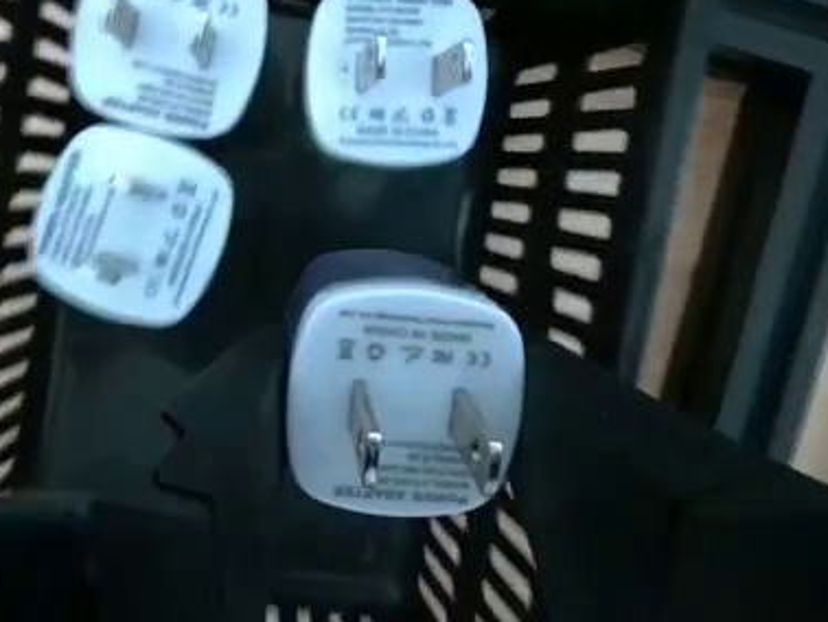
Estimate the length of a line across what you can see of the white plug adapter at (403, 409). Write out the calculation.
Real span ≈ 3.2 cm
Endpoints: (396, 514), (413, 278)
Span in the image = sqrt((413 - 396)^2 + (514 - 278)^2) = 237 px
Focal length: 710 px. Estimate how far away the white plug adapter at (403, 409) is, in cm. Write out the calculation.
Distance from the camera = focal length * real span / span in the image = 710 * 3.2 / 237 = 9.6 cm
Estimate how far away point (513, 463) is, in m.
0.091
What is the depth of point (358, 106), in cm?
11.3
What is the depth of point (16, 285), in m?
0.132
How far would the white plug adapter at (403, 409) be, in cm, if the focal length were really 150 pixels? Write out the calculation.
Distance from the camera = focal length * real span / span in the image = 150 * 3.2 / 237 = 2.0 cm
